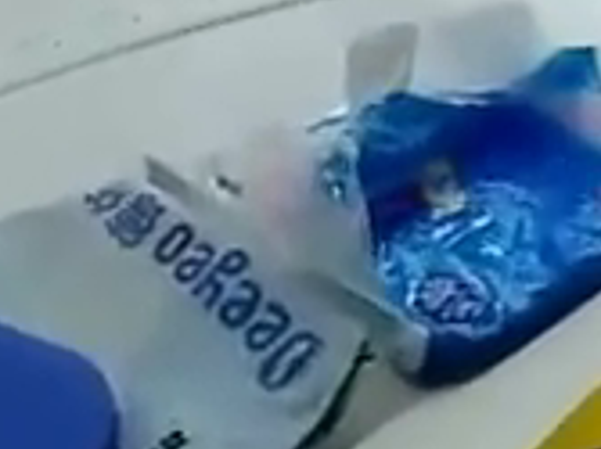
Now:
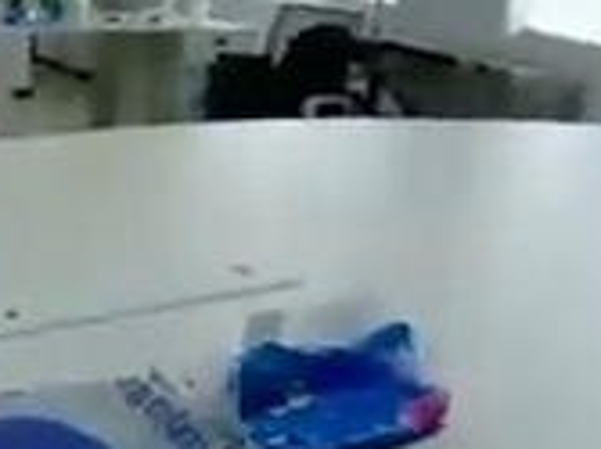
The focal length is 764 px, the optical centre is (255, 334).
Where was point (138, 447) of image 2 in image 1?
[159, 354]
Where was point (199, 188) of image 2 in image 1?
out of view
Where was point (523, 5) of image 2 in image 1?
out of view
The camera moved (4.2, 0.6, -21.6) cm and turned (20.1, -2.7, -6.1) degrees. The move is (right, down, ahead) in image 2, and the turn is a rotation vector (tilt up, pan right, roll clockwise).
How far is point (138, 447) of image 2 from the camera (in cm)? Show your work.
Same point in image 1: (159, 354)
Lens distortion: small
Corrected for the turn = (159, 354) rotated by (-20.1, 2.7, 6.1) degrees = (173, 626)
Disparity in y = 626 - 447 = 179 px
Pixels from centre = 626 - 334 = 292 px
Depth = (focal length × move down - pixels from centre × move ahead) / disparity = (764 × 0.6 - 292 × (-21.6)) / 179 = (458.4 - (-6307.2)) / 179 = 6765.6 / 179 = 37.8 cm
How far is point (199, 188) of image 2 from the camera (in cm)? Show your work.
Same point in image 1: out of view, so can't triangulate
Estimated depth ≈ 84.8 cm
